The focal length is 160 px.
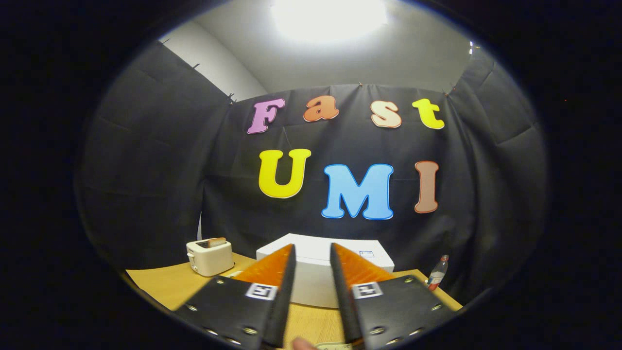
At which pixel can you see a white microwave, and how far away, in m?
(316, 272), 0.371 m

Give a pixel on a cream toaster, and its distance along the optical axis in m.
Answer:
[210, 256], 0.477 m

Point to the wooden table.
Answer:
[165,287]

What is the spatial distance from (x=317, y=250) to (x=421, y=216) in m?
0.53

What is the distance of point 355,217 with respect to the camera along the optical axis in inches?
27.71

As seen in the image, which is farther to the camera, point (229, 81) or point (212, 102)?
point (229, 81)

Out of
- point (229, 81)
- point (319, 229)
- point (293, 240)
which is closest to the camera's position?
point (293, 240)

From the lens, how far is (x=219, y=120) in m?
1.02

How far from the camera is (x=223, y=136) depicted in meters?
1.00

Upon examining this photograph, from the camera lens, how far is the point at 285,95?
1.01 m

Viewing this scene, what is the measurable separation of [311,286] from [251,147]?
36.11 inches

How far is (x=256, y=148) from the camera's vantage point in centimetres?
92.8

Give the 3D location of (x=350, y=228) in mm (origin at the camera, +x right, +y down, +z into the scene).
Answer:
(164, 250, 699)

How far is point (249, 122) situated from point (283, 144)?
39.4 centimetres

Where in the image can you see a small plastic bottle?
(438, 273)

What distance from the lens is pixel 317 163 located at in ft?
2.67

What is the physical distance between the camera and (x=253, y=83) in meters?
1.77

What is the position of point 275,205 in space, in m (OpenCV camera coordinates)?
(-0.211, 0.148, 0.813)

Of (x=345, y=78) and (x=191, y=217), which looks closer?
(x=191, y=217)

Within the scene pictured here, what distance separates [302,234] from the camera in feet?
2.46

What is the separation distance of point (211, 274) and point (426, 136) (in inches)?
52.08
